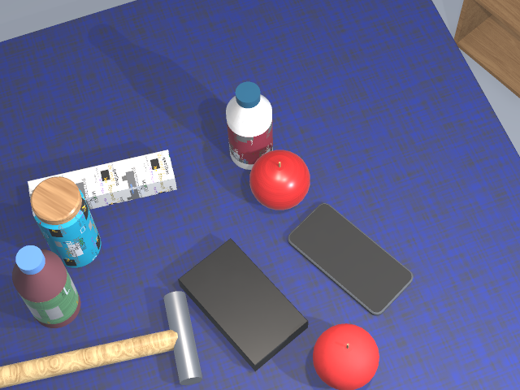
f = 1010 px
**Question:** What depth would a depth sensor at the camera report for pixel [447, 92] (meters)? Number only.
**Answer:** 1.37

**Question:** What's the range from the camera to the box seen at [243, 304] (meters)? Number only.
**Answer:** 1.21

**Question:** Along the viewing direction, how far away is the hammer seen at [120, 351] (meters)? Number only.
**Answer:** 1.19

**Question:** Compute the depth of the bottle seen at [45, 287] in camera coordinates. Answer in meters. Number only.
**Answer:** 1.13

**Question:** Need depth of pixel [230, 275] from the camera. Answer in meters. Number only.
**Answer:** 1.23

**Question:** What distance separates pixel [244, 324] from the camera (meters)? Number only.
**Answer:** 1.20

**Question:** How far from the camera would you say pixel [54, 363] is (meters)? Number only.
**Answer:** 1.19

